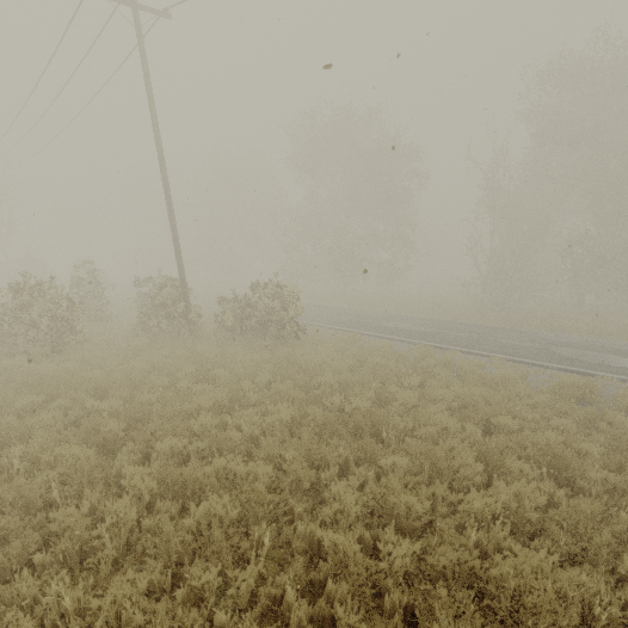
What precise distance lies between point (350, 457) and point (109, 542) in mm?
3908

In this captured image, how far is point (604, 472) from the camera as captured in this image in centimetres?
628

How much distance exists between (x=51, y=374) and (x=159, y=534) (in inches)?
291

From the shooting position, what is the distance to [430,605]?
3744 millimetres

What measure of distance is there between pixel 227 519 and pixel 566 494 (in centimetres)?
516

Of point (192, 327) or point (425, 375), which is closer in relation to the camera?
point (425, 375)

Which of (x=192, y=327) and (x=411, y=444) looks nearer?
(x=411, y=444)

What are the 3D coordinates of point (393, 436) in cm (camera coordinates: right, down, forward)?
(152, 239, 741)

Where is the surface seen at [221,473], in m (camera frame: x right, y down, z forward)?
(-1.47, 2.51, 5.78)

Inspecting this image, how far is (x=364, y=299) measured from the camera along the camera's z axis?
33447 mm

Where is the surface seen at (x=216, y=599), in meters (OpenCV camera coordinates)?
(-1.09, 3.19, 4.01)

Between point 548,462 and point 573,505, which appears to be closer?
point 573,505

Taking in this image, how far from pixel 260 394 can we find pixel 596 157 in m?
28.6

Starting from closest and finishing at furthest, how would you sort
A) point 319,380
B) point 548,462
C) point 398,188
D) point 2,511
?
point 2,511, point 548,462, point 319,380, point 398,188

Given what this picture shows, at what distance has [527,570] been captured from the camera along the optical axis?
13.3 feet

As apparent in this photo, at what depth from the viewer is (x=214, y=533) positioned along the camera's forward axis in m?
4.43

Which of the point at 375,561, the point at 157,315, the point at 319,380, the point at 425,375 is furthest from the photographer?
the point at 157,315

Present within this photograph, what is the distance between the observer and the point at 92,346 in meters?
13.0

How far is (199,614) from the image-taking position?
139 inches

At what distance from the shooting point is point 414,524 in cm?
512
